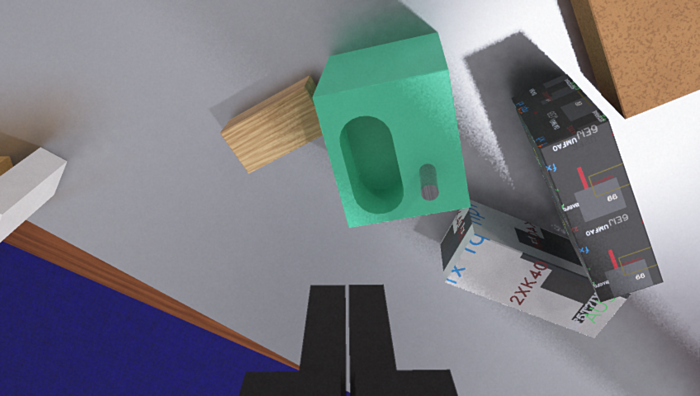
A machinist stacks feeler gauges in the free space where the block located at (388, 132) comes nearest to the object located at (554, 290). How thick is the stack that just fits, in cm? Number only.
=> 3.7
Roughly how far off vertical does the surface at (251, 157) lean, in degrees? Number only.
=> 90
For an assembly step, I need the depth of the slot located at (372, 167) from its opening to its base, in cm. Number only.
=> 2.9
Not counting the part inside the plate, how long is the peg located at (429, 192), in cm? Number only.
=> 2.4
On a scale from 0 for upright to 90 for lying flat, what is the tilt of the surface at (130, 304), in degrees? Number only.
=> 90
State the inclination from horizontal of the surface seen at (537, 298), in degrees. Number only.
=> 0
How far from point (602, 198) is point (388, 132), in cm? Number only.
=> 11.6
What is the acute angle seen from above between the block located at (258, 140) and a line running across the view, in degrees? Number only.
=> 30
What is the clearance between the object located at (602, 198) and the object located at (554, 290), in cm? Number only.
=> 0.4
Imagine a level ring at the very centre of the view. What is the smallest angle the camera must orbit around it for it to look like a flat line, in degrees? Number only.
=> 61
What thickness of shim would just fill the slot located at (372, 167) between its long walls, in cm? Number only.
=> 2.7
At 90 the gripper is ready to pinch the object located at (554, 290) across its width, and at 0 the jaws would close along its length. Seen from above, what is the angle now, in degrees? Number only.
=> 22
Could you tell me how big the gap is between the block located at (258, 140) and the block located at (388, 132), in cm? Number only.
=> 0.6
